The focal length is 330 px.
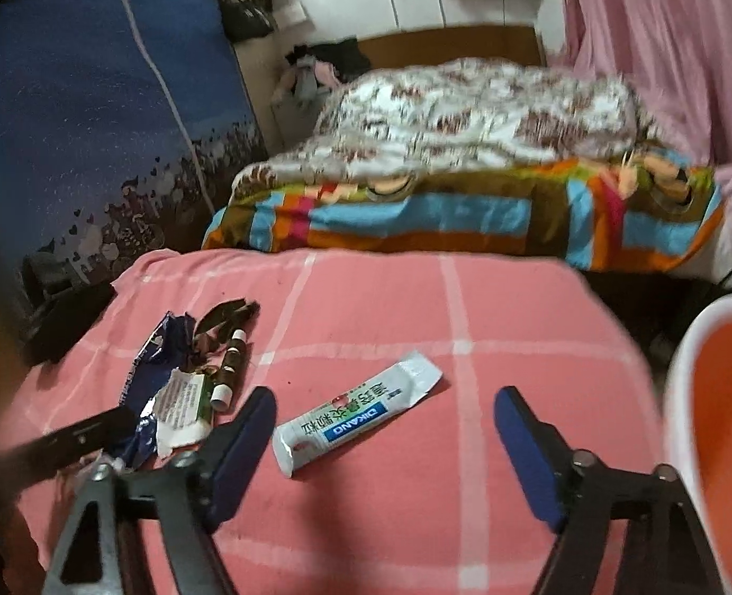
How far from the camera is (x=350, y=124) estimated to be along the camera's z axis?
1052 millimetres

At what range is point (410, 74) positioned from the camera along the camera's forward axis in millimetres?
1110

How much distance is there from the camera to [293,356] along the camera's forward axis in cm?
17.1

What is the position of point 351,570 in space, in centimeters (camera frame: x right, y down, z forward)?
(-0.6, 9.3, 8.2)

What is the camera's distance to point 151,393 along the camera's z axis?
0.533 feet

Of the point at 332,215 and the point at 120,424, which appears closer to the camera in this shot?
the point at 120,424

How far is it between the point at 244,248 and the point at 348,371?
1.664 ft

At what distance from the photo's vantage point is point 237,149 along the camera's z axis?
139.2 cm

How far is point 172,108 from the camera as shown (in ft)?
3.094

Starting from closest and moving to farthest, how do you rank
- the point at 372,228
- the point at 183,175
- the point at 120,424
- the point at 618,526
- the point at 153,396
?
the point at 618,526 < the point at 120,424 < the point at 153,396 < the point at 372,228 < the point at 183,175

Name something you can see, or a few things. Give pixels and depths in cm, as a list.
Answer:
- white sachet (356,412): 12.9 cm
- flowered quilt (467,108): 74.8 cm
- striped blanket (441,219): 51.6 cm

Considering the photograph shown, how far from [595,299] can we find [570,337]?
0.066 metres

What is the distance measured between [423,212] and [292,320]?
1.242ft

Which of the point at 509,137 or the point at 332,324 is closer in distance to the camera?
the point at 332,324

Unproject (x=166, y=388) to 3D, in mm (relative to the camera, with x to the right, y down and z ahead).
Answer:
(-115, 51, 155)

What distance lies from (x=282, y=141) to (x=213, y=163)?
0.904 meters

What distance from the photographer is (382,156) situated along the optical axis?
2.232 ft

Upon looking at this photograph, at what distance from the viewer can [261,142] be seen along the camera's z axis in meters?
1.685
